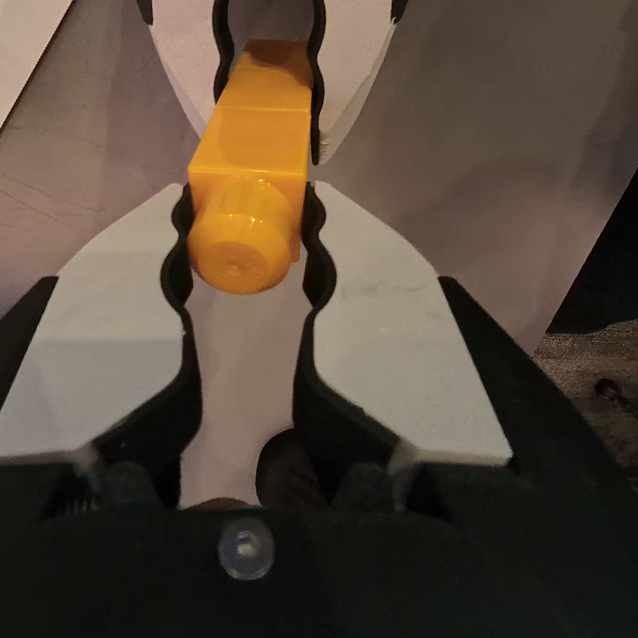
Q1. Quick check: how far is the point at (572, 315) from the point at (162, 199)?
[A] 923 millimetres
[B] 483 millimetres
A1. [B] 483 millimetres

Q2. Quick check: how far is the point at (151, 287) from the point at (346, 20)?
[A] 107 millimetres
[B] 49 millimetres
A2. [A] 107 millimetres

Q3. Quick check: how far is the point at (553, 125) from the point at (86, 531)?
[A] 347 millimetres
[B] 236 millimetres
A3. [A] 347 millimetres

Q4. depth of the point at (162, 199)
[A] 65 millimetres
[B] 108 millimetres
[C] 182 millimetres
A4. [B] 108 millimetres

